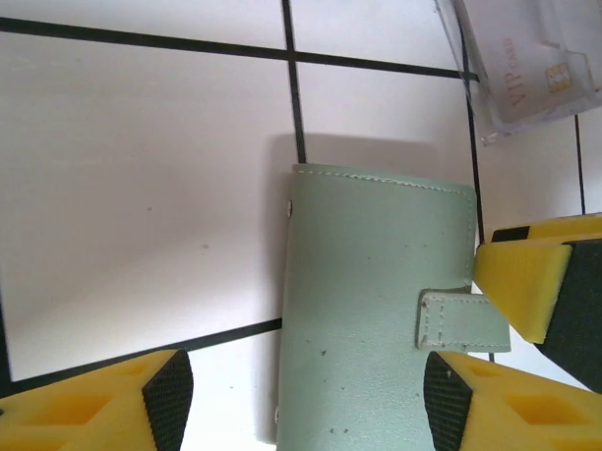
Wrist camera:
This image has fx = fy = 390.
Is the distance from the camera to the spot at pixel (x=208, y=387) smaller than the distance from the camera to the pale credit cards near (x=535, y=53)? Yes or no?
Yes.
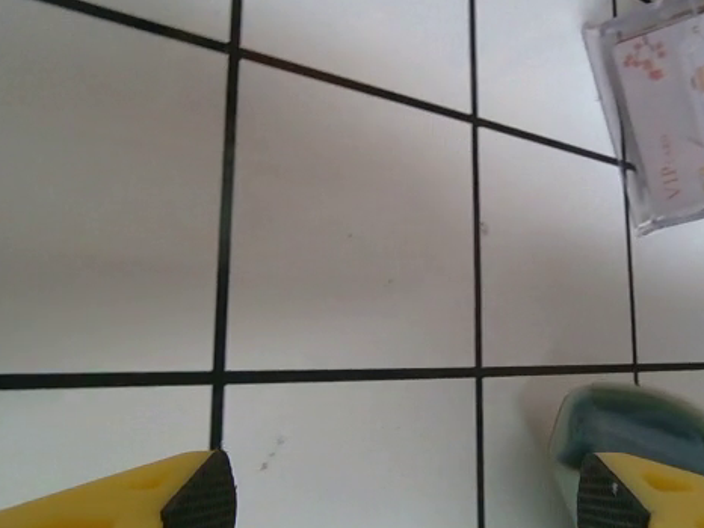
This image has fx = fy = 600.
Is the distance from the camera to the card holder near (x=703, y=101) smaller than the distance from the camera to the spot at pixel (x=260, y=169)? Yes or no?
No.
